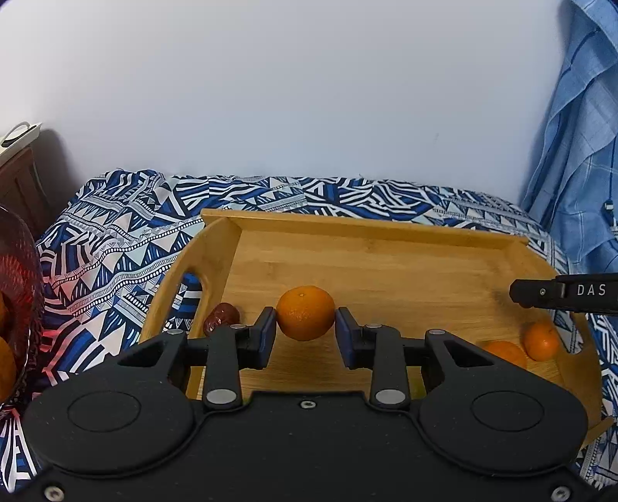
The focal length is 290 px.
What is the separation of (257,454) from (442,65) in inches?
18.86

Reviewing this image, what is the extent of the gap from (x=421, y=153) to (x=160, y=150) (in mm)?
426

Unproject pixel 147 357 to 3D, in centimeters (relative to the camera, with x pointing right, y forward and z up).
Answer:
(-5.2, 7.8, -3.7)

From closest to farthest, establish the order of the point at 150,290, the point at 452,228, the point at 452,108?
the point at 150,290
the point at 452,228
the point at 452,108

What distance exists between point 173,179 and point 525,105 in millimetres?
621

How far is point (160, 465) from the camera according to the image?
1.42 inches

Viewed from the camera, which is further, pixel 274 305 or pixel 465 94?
pixel 465 94

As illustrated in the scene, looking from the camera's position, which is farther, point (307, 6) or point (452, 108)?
point (452, 108)

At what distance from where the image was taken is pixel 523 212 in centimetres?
42.2

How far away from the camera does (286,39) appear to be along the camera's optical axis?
12.43 inches

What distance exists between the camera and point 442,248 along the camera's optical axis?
0.277 meters

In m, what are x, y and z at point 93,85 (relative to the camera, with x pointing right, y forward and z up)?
(-0.340, 0.307, 0.250)

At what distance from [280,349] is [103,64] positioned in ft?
1.523

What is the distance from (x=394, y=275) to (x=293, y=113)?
0.911 feet

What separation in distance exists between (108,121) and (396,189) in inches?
18.70

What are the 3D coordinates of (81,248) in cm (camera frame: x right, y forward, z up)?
(-27.3, 26.8, -0.6)

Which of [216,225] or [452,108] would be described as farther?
[452,108]

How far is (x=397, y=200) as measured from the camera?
15.06 inches

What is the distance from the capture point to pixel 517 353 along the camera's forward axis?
0.149 m

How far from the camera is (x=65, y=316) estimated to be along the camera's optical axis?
7.66 inches

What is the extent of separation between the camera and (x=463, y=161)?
45.2 centimetres

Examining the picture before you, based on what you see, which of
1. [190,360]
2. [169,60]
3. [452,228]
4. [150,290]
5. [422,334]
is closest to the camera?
[190,360]

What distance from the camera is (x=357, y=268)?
250mm
